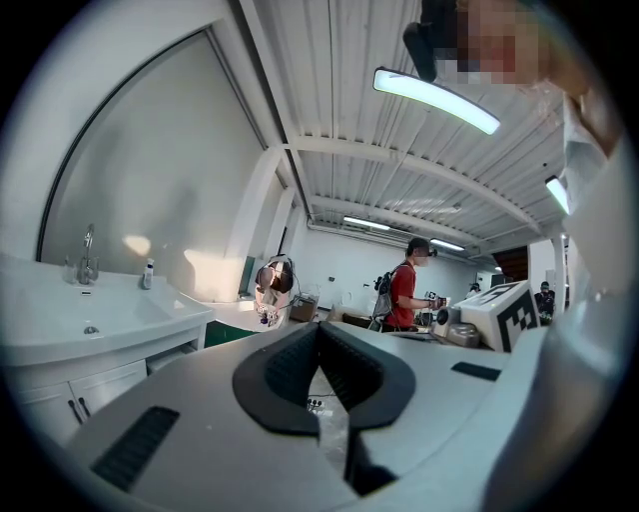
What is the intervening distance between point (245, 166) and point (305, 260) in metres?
2.789

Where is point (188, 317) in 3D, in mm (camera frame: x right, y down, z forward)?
(-482, 238, 436)

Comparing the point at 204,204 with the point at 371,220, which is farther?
the point at 371,220

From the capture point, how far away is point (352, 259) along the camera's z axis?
3861 mm

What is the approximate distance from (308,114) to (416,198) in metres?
2.138

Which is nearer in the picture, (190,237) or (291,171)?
(190,237)

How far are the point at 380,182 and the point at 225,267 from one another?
2.452 m

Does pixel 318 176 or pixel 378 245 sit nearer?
pixel 318 176

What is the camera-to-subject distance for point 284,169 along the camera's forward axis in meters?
1.983

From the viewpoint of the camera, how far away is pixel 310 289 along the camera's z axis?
380.8 centimetres

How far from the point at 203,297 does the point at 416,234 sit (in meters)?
4.307

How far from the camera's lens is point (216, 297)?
134.7 cm

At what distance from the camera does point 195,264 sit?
41.24 inches

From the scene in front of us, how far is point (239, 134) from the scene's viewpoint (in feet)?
3.625

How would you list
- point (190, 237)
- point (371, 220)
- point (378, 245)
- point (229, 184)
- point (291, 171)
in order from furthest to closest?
1. point (378, 245)
2. point (371, 220)
3. point (291, 171)
4. point (229, 184)
5. point (190, 237)

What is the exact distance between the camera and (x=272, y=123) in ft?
4.163

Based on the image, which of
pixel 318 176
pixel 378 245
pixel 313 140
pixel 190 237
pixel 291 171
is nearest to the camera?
pixel 190 237

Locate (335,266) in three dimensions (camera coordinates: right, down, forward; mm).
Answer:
(474, 327, 3856)

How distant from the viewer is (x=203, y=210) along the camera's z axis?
40.25 inches

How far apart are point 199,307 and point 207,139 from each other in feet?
3.808

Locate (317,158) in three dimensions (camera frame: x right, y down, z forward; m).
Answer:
(-0.009, -1.399, 1.998)

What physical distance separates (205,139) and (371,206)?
2.692 m

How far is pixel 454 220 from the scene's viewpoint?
96.17 inches
